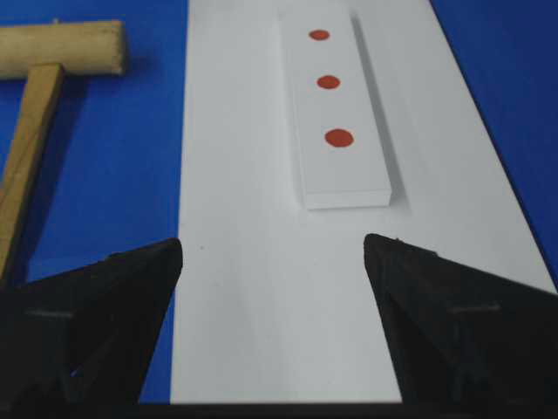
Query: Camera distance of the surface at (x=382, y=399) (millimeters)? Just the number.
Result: 289
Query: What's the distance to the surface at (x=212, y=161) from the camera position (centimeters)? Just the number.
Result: 39.6
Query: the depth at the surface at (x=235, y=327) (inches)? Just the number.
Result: 12.4
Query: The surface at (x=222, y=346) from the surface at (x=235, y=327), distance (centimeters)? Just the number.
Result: 1.3
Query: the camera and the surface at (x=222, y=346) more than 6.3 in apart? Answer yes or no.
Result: Yes
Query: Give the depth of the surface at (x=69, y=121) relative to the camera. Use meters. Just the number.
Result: 0.428
